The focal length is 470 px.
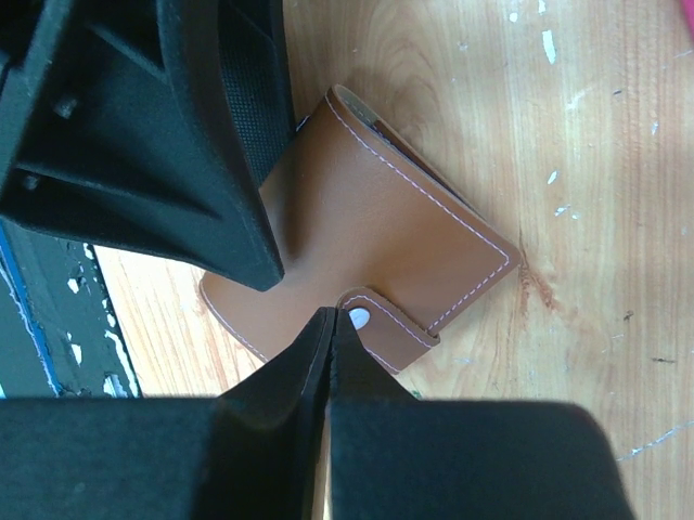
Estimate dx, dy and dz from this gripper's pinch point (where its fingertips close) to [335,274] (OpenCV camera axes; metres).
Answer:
(0.001, -0.014, 0.009)

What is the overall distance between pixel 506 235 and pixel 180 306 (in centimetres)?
15.2

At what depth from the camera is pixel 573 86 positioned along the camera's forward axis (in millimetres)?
134

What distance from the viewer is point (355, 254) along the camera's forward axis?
0.152 metres

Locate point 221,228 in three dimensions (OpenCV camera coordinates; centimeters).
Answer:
(-3.6, -0.9, 13.3)

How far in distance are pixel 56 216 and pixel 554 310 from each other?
6.01 inches

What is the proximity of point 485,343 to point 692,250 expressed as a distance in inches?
2.78

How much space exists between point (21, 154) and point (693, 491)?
0.224 metres

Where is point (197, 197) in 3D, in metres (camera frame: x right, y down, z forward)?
(-0.040, -0.017, 0.124)

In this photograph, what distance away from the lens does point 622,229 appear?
0.464 ft

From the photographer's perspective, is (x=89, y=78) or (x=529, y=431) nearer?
(x=529, y=431)

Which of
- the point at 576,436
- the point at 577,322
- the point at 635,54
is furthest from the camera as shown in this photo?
the point at 577,322

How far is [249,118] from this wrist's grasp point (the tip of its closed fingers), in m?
0.070

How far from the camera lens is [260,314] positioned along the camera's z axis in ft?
0.571

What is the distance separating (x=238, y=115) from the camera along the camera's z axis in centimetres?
14.9

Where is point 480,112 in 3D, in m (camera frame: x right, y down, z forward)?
(0.042, -0.047, 0.146)

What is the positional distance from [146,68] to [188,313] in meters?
0.150

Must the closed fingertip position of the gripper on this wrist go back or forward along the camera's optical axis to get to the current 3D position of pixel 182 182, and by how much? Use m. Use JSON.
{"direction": "back", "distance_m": 0.029}

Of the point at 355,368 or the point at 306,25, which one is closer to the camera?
the point at 355,368

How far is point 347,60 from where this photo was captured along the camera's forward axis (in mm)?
156

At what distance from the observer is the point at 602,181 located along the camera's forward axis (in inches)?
5.49

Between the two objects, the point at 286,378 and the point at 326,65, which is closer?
the point at 286,378

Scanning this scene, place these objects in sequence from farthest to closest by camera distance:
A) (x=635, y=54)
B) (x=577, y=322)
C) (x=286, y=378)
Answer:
(x=577, y=322) > (x=635, y=54) > (x=286, y=378)

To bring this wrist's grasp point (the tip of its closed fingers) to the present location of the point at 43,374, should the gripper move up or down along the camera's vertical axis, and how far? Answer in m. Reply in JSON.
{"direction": "down", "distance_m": 0.050}

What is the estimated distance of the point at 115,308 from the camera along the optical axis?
0.240 meters

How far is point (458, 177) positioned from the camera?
155 millimetres
